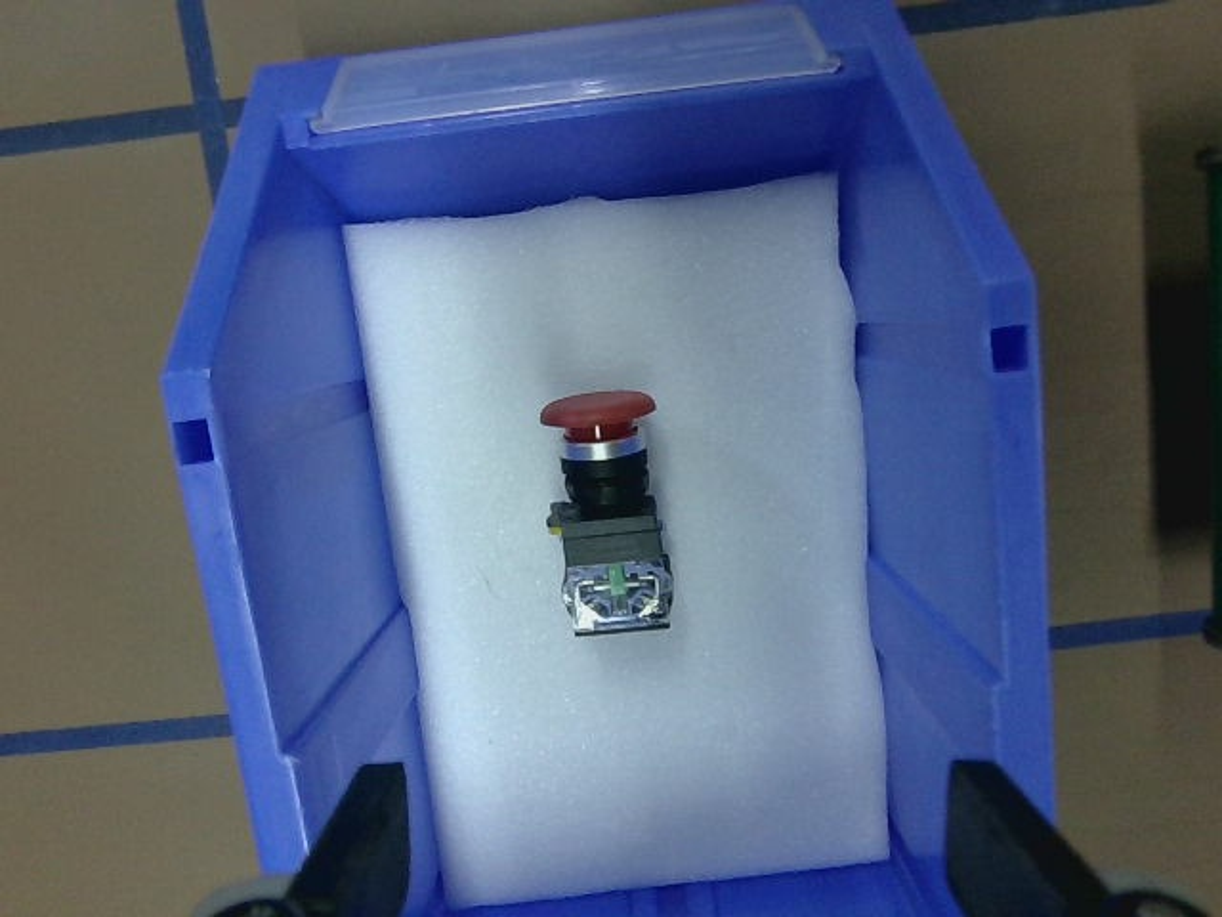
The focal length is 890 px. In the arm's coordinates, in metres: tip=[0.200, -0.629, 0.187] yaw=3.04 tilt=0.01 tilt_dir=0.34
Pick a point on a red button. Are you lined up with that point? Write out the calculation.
Red button: at (596, 415)
Where the gripper would land: (661, 587)
Offset right in the picture ~ -0.020 m
Offset up in the picture ~ 0.057 m
Picture right, in the arm's axes = (cos(yaw), sin(yaw)) = (cos(3.04), sin(3.04)) = (-0.995, 0.101)
Picture up, in the arm's axes = (-sin(yaw), cos(yaw)) = (-0.101, -0.995)
Move = offset right * picture right + offset up * picture up = -0.020 * (-0.995, 0.101) + 0.057 * (-0.101, -0.995) = (0.014, -0.059) m
Goal = tip + move = (0.200, -0.629) + (0.014, -0.059) = (0.214, -0.688) m
Length of the move = sqrt(0.014**2 + (-0.059)**2) = 0.061 m
Lined up (within 0.02 m)? 0.061 >= 0.02, so no
